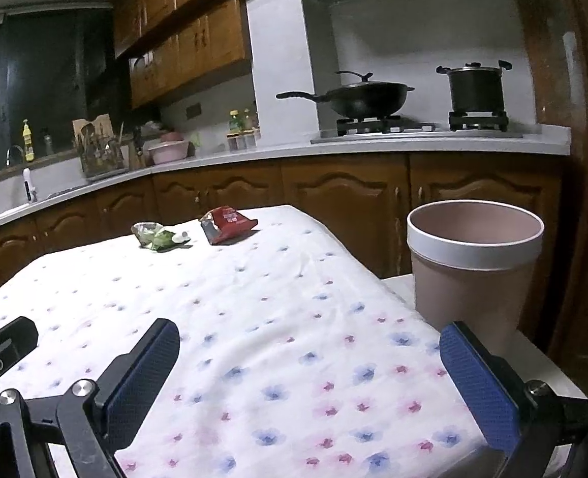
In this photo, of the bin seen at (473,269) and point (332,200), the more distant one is point (332,200).
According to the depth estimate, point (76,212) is 1277 mm from the camera.
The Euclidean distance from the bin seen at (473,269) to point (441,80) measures 1178 mm.
